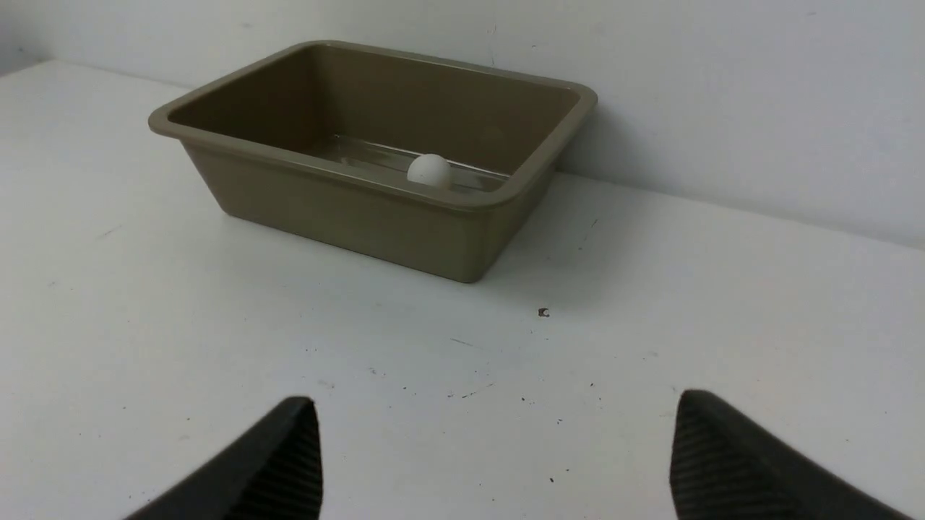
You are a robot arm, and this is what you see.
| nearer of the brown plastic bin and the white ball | the white ball |
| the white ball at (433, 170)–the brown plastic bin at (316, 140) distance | 174 mm |
